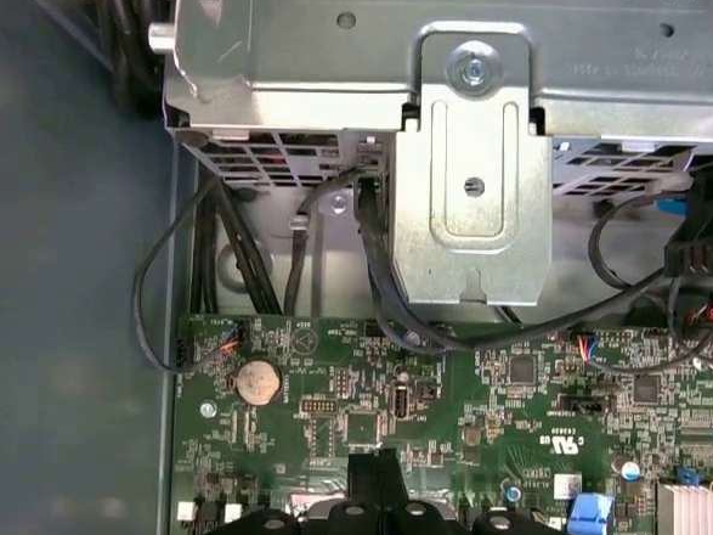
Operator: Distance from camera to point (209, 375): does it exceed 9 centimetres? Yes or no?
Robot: yes
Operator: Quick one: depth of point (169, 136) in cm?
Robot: 21.4
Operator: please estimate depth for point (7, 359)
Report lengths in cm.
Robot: 11.8
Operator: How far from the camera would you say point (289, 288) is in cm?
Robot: 23.9
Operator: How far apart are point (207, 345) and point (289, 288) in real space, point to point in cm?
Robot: 4.8
